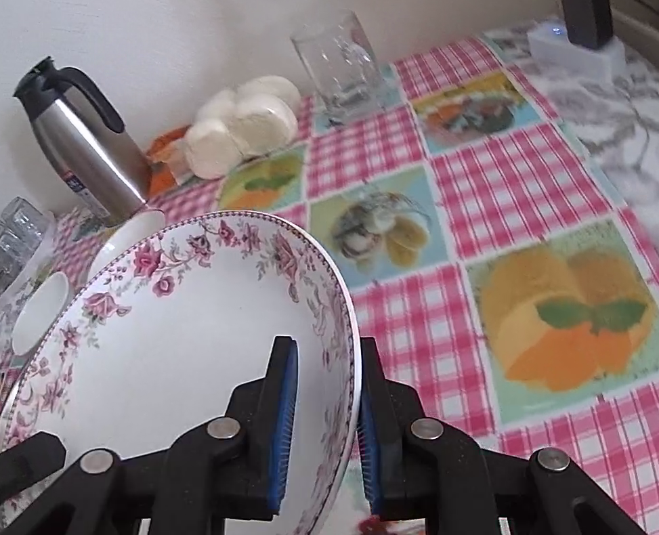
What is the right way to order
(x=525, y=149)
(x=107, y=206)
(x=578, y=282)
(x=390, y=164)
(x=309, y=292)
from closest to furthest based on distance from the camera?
1. (x=309, y=292)
2. (x=578, y=282)
3. (x=525, y=149)
4. (x=390, y=164)
5. (x=107, y=206)

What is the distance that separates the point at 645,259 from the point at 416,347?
0.165 meters

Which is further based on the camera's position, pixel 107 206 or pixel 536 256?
pixel 107 206

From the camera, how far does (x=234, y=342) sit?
16.8cm

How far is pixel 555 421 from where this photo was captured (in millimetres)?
189

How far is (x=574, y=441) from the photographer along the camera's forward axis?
0.581 feet

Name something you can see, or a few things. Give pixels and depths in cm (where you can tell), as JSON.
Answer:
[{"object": "steel thermos", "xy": [81, 141], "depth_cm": 49.7}, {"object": "glass mug", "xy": [338, 67]}, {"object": "power strip", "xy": [571, 57], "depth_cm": 34.5}]

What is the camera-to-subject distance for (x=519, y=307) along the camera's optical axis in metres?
0.240

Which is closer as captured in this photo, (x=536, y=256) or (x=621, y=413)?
(x=621, y=413)

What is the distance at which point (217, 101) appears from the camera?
507 mm

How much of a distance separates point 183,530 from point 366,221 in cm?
31.1

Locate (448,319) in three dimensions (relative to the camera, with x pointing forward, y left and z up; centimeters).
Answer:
(25.8, -7.6, -3.4)

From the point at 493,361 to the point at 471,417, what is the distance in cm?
3.6

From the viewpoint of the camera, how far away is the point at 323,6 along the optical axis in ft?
1.669

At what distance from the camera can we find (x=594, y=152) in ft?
0.926

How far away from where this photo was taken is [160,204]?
0.549 metres

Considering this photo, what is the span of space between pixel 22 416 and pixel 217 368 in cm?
11.0

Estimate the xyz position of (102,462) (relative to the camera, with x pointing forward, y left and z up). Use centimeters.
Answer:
(6.3, 4.2, -3.7)
